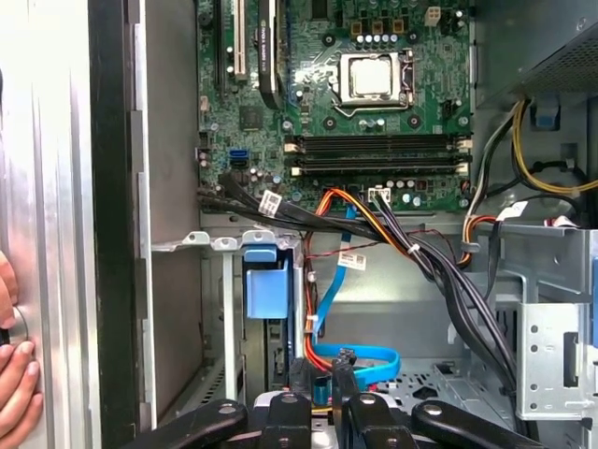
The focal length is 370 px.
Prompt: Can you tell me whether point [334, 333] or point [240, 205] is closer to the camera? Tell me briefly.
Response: For point [334, 333] versus point [240, 205], closer to the camera is point [240, 205].

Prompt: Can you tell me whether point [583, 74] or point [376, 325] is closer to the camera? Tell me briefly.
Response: For point [583, 74] versus point [376, 325], closer to the camera is point [583, 74].

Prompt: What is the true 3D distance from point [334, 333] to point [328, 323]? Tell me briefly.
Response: The straight-line distance between point [334, 333] and point [328, 323] is 0.5 inches.

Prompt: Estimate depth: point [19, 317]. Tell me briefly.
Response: Along the camera's viewing axis, point [19, 317] is 14.6 inches out.

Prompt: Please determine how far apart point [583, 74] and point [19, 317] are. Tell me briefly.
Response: Point [583, 74] and point [19, 317] sit about 21.1 inches from each other.

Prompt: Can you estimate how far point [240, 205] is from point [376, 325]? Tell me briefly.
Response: The 3D distance between point [376, 325] and point [240, 205] comes to 6.9 inches.

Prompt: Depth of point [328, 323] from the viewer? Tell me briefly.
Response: From the viewpoint of this photo, point [328, 323] is 14.0 inches away.

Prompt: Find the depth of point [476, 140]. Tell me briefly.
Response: The distance between the lens and point [476, 140] is 13.2 inches.

